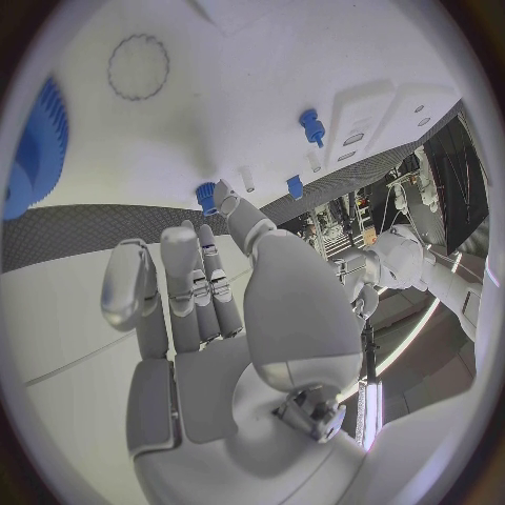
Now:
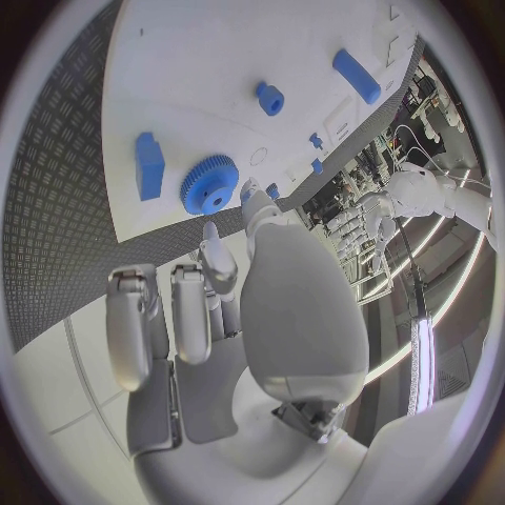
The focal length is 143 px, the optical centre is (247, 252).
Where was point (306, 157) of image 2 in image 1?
[284, 161]
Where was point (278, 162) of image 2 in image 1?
[222, 132]
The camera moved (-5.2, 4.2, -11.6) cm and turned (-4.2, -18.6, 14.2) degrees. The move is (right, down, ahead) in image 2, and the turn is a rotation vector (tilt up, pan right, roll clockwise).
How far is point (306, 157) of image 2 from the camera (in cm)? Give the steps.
In image 1: (284, 161)
Lens distortion: too large to triangulate
Depth by eye ≈ 23.3 cm
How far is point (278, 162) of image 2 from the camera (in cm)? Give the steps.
In image 1: (222, 132)
Lens distortion: too large to triangulate
Depth by eye ≈ 19.3 cm
